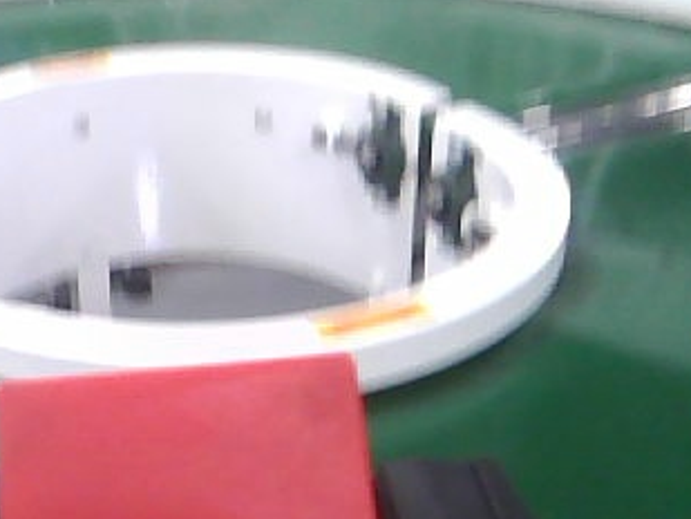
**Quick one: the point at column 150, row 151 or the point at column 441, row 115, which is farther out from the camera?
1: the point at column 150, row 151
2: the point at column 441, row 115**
1

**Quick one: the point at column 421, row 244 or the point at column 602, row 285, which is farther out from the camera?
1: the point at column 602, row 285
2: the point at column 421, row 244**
2

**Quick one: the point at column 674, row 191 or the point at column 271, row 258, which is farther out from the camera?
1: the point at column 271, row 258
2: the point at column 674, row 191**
1

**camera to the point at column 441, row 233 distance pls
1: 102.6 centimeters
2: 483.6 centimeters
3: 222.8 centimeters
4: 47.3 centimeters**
1

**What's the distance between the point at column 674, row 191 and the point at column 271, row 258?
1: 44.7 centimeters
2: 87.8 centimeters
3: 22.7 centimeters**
1

